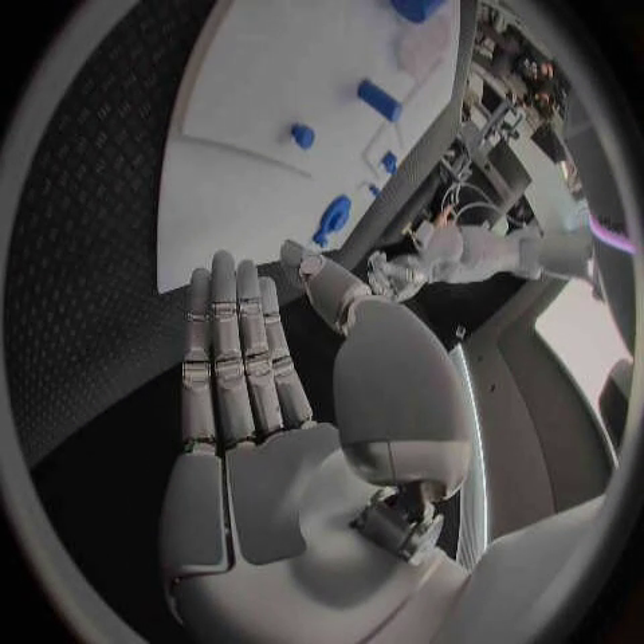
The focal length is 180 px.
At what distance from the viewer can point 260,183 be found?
0.438ft

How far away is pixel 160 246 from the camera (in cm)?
9.9

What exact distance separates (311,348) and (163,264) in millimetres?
350

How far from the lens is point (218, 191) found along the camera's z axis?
0.108 m

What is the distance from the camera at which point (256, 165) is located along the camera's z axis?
0.116 metres

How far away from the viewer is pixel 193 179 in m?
0.087

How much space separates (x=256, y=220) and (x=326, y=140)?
0.311 feet

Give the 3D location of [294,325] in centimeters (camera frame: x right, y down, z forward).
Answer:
(-5.6, 0.8, 44.3)

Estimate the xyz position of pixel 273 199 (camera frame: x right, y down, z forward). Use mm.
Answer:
(-43, -96, 159)

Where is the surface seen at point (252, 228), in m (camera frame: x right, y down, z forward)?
(-0.066, -0.076, 0.169)

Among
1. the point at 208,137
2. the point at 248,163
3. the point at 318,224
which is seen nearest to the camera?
the point at 208,137

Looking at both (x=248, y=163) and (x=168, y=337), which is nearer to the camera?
(x=248, y=163)

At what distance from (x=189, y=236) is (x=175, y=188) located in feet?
0.129

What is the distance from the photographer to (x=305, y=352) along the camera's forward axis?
1.372 ft

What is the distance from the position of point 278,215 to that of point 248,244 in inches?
1.64

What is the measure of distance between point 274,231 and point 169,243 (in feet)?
0.392

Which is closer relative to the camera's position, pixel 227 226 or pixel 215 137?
pixel 215 137

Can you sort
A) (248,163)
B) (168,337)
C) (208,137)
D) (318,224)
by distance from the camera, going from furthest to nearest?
1. (318,224)
2. (168,337)
3. (248,163)
4. (208,137)

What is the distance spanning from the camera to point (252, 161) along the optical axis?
11.1 centimetres

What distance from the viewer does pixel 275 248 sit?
0.230 meters

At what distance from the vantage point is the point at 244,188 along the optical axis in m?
0.125

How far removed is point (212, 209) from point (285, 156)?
0.069 metres
